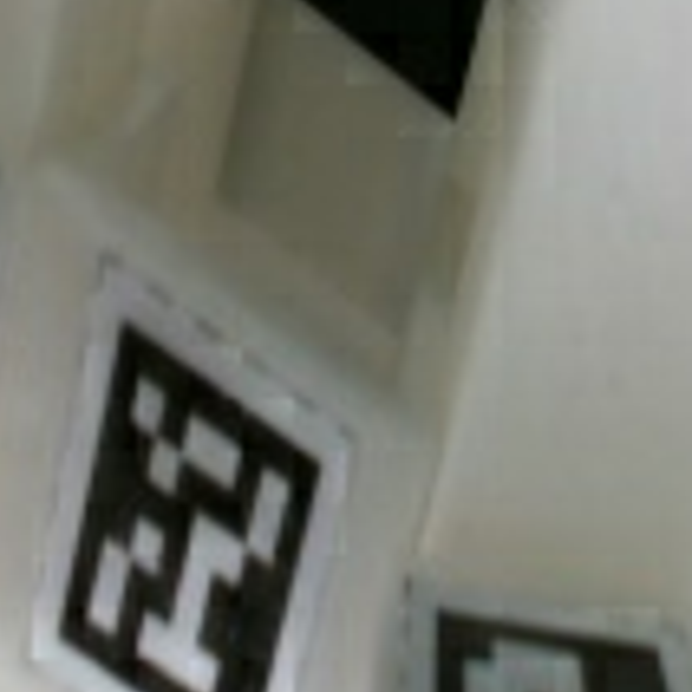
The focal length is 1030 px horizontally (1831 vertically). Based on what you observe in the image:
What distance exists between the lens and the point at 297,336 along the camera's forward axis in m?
0.094

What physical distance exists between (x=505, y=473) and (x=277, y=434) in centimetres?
2.0

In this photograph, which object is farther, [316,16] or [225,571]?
[316,16]

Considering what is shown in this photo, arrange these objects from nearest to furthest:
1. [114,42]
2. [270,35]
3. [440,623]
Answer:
[440,623] < [114,42] < [270,35]

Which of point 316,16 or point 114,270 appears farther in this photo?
point 316,16

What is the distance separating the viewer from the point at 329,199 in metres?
0.185

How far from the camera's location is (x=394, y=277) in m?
0.185

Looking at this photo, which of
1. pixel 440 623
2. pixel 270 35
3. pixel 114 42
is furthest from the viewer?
pixel 270 35

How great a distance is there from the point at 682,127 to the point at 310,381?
0.113 feet

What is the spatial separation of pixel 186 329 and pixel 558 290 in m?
0.033

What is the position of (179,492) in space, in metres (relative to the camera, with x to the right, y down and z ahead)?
(-0.015, 0.007, 0.095)

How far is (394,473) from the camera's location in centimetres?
9.2

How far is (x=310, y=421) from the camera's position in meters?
0.092

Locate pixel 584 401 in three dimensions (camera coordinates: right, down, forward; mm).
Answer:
(21, 3, 87)

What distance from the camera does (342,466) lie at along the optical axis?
0.303 ft

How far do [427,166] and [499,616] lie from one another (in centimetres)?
10.6

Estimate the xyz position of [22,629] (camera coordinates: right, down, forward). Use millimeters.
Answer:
(-30, 15, 100)

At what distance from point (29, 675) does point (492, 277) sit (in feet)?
0.160

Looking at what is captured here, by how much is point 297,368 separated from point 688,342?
0.113 feet

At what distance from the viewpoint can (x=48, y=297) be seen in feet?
0.308

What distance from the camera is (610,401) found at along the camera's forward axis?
87mm

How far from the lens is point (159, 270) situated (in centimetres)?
9.3

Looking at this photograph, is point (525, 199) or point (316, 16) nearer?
point (525, 199)
